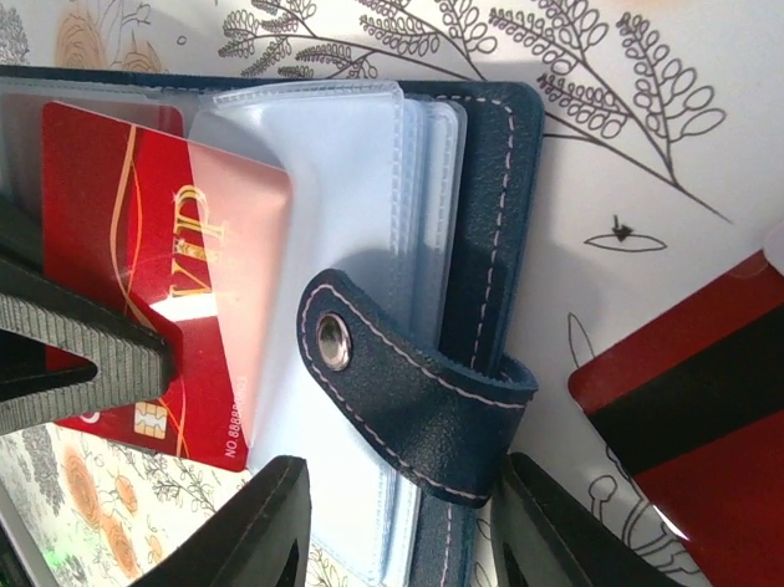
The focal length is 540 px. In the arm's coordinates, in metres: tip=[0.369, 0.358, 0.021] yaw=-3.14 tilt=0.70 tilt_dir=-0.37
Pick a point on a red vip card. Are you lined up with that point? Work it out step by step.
Red vip card: at (143, 239)
Where the gripper would land if it went straight down: (447, 456)
Offset right in the image ~ -0.066 m
Offset up in the image ~ 0.041 m
Image right, in the arm's axes = (cos(yaw), sin(yaw)) = (cos(-3.14), sin(-3.14)) = (-1.000, -0.002)
Image up, in the arm's axes = (-sin(yaw), cos(yaw)) = (0.002, -1.000)
Move = offset right * image right + offset up * image up = -0.066 * (-1.000, -0.002) + 0.041 * (0.002, -1.000) = (0.066, -0.041) m
New position = tip + move = (0.369, 0.358) + (0.066, -0.041) = (0.435, 0.317) m
Distance to move = sqrt(0.066**2 + (-0.041)**2) = 0.078 m
Lined up (within 0.02 m)? 0.078 >= 0.02, so no
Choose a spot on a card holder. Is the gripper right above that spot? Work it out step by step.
Card holder: at (498, 105)
Where the gripper would land if it went straight down: (447, 456)
Offset right in the image ~ 0.012 m
Offset up in the image ~ 0.064 m
Image right, in the arm's axes = (cos(yaw), sin(yaw)) = (cos(-3.14), sin(-3.14)) = (-1.000, -0.002)
Image up, in the arm's axes = (-sin(yaw), cos(yaw)) = (0.002, -1.000)
Move = offset right * image right + offset up * image up = 0.012 * (-1.000, -0.002) + 0.064 * (0.002, -1.000) = (-0.012, -0.064) m
New position = tip + move = (0.369, 0.358) + (-0.012, -0.064) = (0.357, 0.294) m
Distance to move = sqrt((-0.012)**2 + (-0.064)**2) = 0.065 m
Lined up (within 0.02 m)? 0.065 >= 0.02, so no
